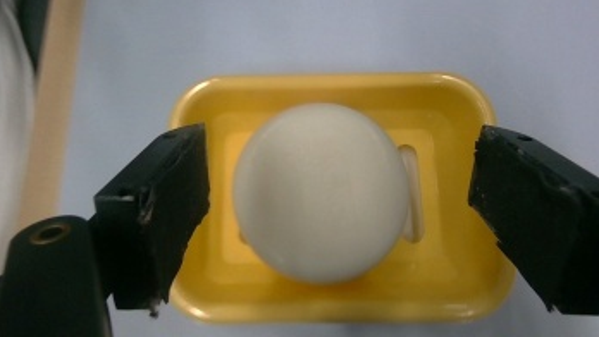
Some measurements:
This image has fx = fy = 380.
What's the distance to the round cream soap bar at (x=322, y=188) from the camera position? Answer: around 12.8 cm
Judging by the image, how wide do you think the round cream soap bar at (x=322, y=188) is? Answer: around 6.1 cm
